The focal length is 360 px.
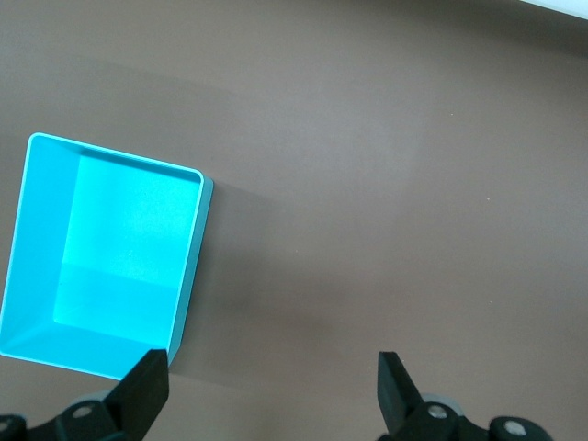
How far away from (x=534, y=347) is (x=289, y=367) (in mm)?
427

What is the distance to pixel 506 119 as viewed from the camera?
575 mm

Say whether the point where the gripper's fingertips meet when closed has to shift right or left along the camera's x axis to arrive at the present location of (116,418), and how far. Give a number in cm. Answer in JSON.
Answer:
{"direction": "left", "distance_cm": 4.7}

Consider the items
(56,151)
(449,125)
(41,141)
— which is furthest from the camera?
(449,125)

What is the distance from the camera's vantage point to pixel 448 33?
561mm

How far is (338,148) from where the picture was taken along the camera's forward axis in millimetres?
580

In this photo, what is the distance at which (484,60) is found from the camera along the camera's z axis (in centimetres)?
56.5

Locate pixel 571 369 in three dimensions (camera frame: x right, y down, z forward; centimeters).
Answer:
(48.0, 25.4, 61.8)

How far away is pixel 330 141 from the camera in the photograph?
0.579 m

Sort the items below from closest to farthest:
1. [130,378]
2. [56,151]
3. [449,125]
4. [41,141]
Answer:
[130,378], [41,141], [56,151], [449,125]

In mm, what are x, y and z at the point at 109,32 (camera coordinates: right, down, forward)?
(-298, -306, 562)

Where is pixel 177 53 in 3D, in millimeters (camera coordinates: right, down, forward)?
(-190, -273, 565)

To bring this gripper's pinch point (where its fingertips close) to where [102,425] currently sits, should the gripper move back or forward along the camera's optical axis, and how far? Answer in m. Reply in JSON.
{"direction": "back", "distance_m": 0.065}

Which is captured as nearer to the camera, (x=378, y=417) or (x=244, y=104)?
(x=244, y=104)

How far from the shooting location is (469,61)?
565 millimetres

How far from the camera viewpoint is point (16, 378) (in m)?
0.620

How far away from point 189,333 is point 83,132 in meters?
0.377

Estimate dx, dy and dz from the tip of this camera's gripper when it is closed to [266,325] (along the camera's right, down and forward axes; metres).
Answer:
(-0.041, 0.111, 0.446)

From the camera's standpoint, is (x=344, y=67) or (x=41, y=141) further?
(x=344, y=67)

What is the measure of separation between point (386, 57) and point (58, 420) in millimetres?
603

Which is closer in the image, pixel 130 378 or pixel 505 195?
pixel 130 378

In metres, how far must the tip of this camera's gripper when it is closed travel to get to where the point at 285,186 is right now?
0.440

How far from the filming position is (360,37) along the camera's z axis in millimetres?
562

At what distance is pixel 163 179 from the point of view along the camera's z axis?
1.910ft

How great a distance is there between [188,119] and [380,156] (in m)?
0.318

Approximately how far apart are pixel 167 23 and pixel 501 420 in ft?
2.129

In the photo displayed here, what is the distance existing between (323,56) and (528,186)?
0.398 meters
